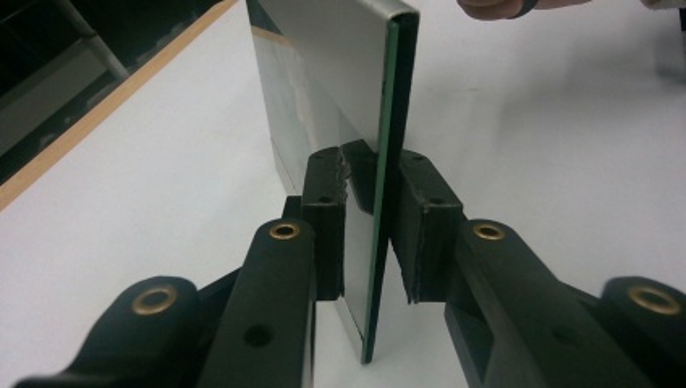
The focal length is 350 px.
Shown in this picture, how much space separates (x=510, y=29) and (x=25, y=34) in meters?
1.99

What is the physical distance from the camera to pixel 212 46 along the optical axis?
0.45 metres

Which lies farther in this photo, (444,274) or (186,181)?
(186,181)

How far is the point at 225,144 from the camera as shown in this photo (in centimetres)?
30.8

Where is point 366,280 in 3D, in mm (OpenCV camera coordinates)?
(8, 29, 117)

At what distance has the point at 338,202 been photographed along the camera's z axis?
8.3 cm

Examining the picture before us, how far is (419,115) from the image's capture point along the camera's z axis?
0.27 meters

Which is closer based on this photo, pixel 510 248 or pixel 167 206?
pixel 510 248

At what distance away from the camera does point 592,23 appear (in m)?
0.29

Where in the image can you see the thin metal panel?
[348, 89]

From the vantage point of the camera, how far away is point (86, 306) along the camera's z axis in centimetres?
23.3

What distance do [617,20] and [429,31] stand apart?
15.3cm

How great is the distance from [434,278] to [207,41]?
1.580 feet

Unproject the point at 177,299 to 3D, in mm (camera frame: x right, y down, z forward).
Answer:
(-29, 18, 61)

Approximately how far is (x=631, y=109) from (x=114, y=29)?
194.4 cm

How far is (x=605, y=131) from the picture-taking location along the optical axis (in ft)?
0.72

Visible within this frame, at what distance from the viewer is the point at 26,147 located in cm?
155.7

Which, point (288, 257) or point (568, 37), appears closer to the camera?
point (288, 257)
